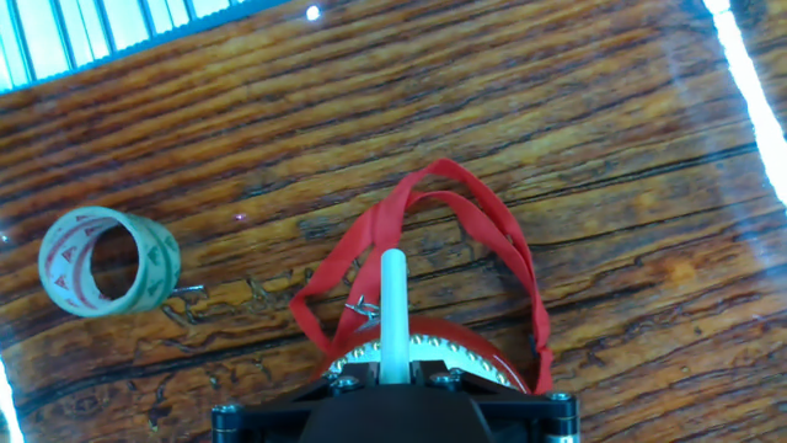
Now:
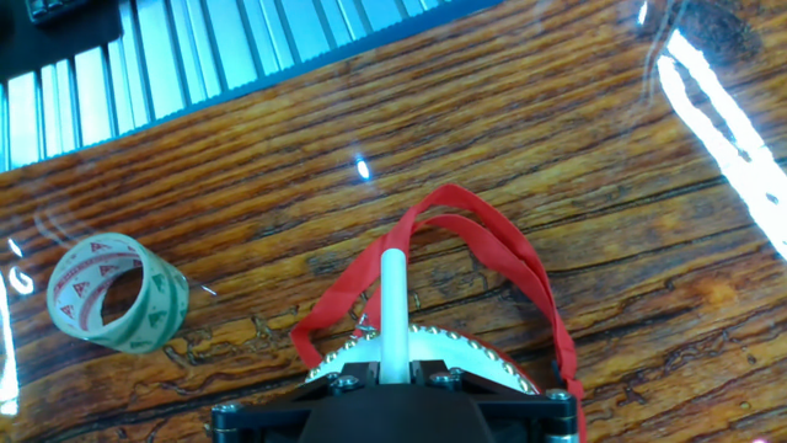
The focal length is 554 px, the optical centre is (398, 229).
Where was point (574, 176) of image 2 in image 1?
[564, 148]
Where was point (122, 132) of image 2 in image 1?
[80, 64]
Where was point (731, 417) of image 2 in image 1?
[672, 379]
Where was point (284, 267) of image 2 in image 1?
[275, 230]
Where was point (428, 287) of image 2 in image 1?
[417, 256]
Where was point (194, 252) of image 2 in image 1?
[180, 210]
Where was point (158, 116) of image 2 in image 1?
[119, 46]
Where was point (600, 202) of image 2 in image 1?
[586, 177]
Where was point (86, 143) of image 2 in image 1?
[40, 76]
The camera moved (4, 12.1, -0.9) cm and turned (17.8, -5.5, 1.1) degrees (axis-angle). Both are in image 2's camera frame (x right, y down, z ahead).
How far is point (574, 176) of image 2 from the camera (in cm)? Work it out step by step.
Match in image 1: (564, 148)
Lens distortion: small
Without the rotation = (564, 148) rotated by (-17.8, 5.5, -1.1) degrees = (625, 318)
Disparity in y = 318 - 176 = 142 px
Pixels from centre = 318 - 229 = 89 px
Depth = (focal length × move down - pixels from centre × move ahead) / disparity = (554 × 12.1 - 89 × (-0.9)) / 142 = (6703.4 - (-80.1)) / 142 = 6783.5 / 142 = 47.8 cm
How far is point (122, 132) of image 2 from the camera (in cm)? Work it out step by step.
Match in image 1: (80, 64)
Lens distortion: small
Without the rotation = (80, 64) rotated by (-17.8, 5.5, -1.1) degrees = (157, 249)
Disparity in y = 249 - 132 = 117 px
Pixels from centre = 249 - 229 = 20 px
Depth = (focal length × move down - pixels from centre × move ahead) / disparity = (554 × 12.1 - 20 × (-0.9)) / 117 = (6703.4 - (-18)) / 117 = 6721.4 / 117 = 57.4 cm
